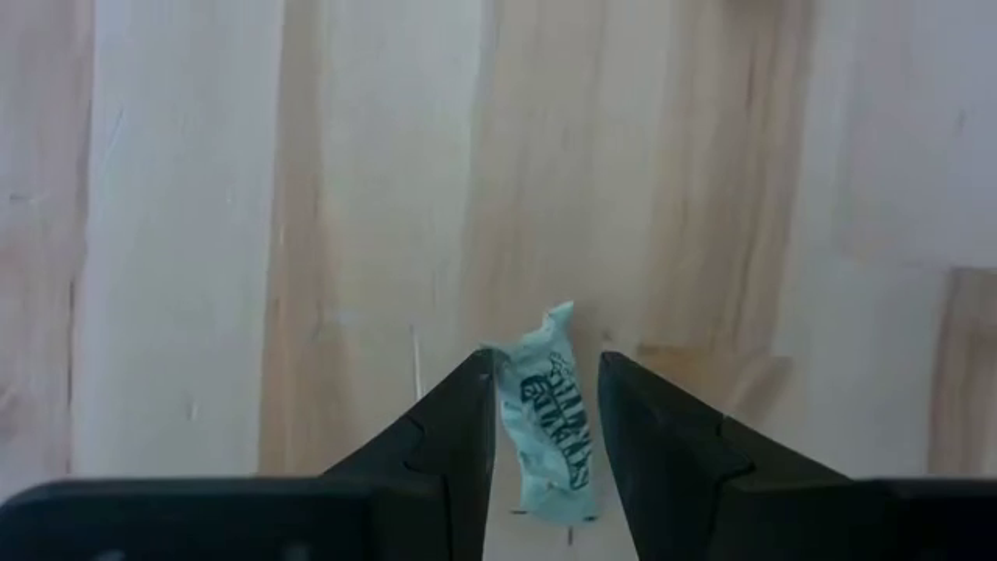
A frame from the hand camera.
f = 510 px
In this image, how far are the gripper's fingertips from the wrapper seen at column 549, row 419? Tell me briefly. I estimate 1.2 centimeters.
